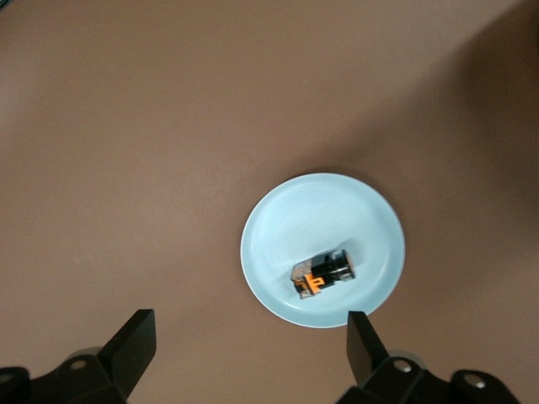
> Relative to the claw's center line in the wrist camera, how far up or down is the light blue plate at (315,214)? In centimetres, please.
3.3 cm up
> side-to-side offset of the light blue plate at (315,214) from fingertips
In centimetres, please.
6.0 cm right
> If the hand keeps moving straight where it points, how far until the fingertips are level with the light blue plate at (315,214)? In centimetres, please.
21.8 cm
